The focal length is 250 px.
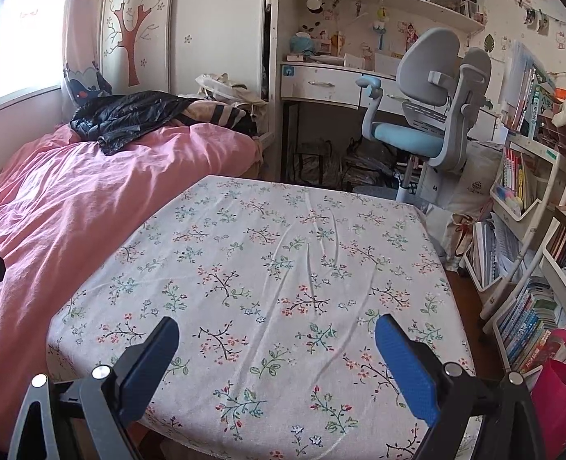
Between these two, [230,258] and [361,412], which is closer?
[361,412]

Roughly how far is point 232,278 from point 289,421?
0.618ft

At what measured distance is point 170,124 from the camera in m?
0.77

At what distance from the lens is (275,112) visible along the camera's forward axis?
1.21m

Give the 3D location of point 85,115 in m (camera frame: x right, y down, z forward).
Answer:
(-1.027, -0.633, 0.923)

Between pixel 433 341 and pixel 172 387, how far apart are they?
0.28 m

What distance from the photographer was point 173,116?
77.8 centimetres

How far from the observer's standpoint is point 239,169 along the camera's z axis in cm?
74.8

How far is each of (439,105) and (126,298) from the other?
98.8 cm

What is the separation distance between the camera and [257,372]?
203 millimetres

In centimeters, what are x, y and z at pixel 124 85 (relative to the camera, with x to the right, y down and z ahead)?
(-103.1, -98.4, 122.5)

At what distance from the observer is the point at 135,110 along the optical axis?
814mm

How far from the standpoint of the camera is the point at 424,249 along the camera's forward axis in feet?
1.25

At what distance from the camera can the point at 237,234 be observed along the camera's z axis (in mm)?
393

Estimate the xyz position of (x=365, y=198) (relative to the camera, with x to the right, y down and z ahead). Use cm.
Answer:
(17.9, -7.1, 52.9)

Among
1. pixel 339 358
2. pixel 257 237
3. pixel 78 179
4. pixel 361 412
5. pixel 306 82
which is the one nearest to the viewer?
pixel 361 412

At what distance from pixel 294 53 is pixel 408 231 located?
124.6cm

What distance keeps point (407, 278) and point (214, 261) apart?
0.27m

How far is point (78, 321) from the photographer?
0.701 feet

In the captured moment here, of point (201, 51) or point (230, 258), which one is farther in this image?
point (201, 51)

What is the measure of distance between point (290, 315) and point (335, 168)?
4.731 ft

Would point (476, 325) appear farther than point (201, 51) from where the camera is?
No

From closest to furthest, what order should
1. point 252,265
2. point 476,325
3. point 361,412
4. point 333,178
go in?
1. point 361,412
2. point 252,265
3. point 476,325
4. point 333,178
